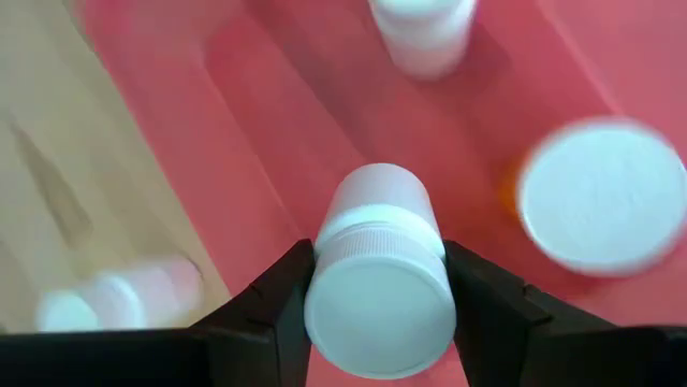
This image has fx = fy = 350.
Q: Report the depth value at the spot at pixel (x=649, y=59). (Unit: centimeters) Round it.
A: About 16 cm from the camera.
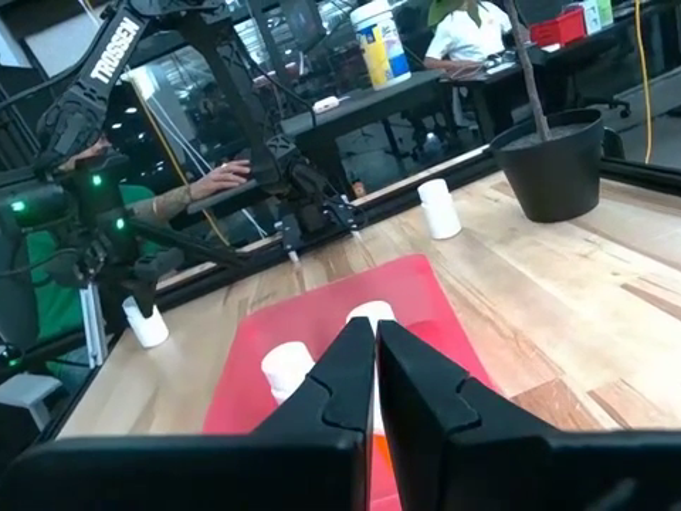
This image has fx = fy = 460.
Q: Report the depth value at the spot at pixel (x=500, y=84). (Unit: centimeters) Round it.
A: About 278 cm from the camera.
